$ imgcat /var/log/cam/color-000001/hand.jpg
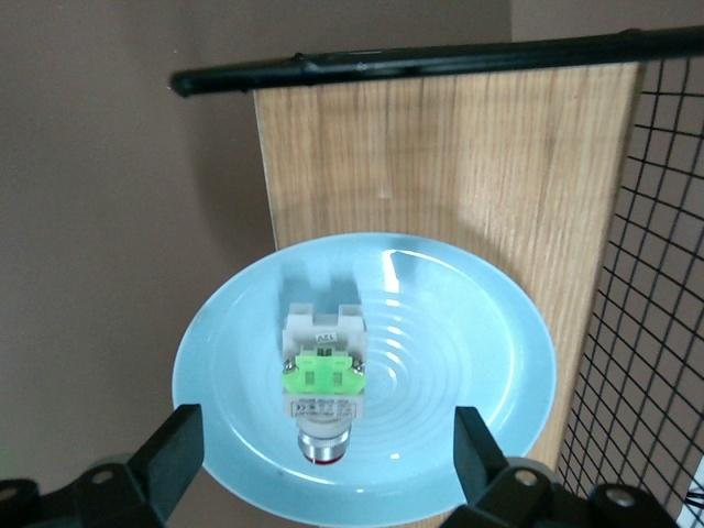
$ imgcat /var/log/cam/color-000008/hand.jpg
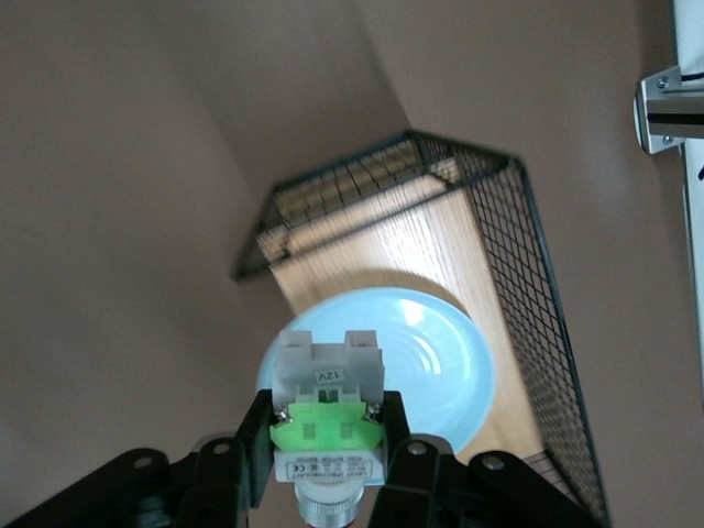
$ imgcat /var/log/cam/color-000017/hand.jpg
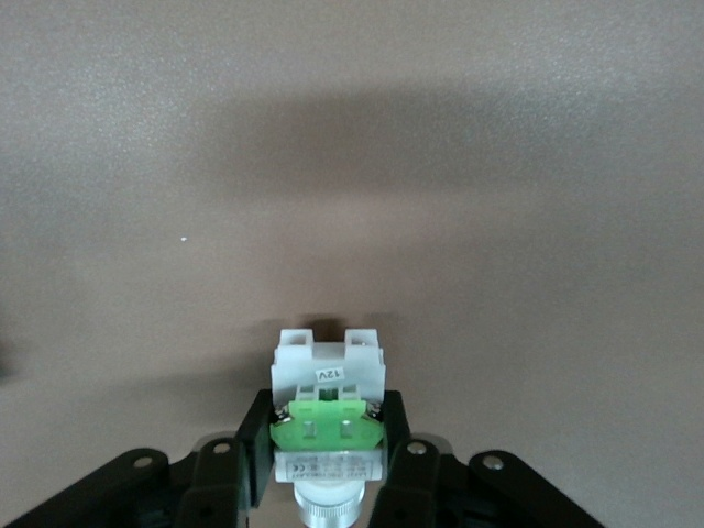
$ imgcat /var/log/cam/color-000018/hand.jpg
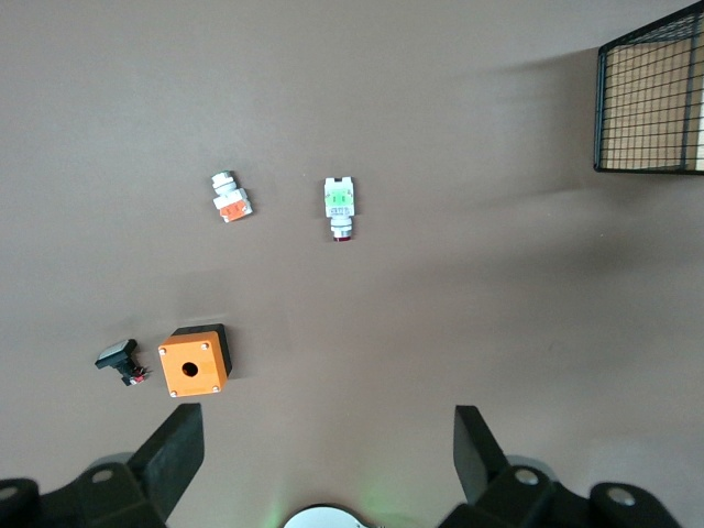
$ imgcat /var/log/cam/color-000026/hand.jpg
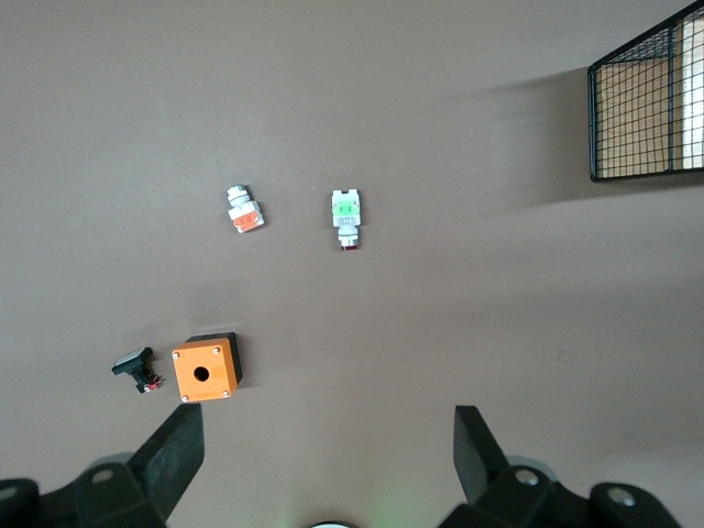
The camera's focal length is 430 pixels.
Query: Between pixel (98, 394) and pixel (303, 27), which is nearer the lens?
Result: pixel (303, 27)
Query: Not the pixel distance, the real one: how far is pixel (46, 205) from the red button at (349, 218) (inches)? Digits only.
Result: 17.5
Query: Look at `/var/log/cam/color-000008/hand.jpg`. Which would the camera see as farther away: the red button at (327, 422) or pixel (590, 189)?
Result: pixel (590, 189)
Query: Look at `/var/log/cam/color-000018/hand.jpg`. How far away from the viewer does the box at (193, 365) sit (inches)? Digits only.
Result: 23.0
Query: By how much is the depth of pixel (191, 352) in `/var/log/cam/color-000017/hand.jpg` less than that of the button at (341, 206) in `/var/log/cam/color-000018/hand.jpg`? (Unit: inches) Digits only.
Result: 15.7
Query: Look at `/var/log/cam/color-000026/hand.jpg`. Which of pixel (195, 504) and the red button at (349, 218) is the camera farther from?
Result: pixel (195, 504)
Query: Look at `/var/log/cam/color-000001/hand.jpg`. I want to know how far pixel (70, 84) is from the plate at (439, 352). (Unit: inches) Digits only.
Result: 12.2
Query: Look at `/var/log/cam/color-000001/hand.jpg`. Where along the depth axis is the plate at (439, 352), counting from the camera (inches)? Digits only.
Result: 8.5
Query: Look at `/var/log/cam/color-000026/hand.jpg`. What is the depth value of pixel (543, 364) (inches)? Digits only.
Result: 25.3
